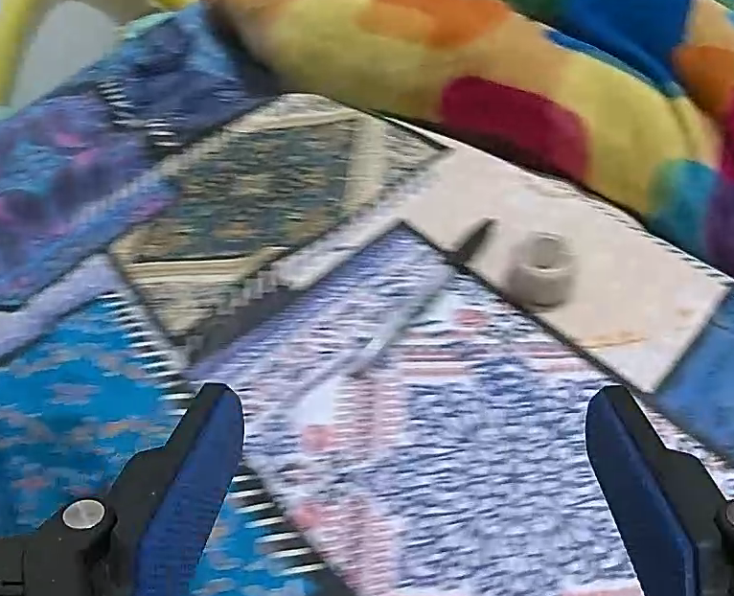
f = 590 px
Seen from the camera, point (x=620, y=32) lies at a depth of 43.7 cm.
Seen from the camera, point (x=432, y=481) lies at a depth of 27.1 cm.
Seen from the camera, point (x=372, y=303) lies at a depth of 34.5 cm.
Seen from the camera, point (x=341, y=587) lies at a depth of 24.3 cm.
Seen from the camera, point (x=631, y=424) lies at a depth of 9.8 cm.
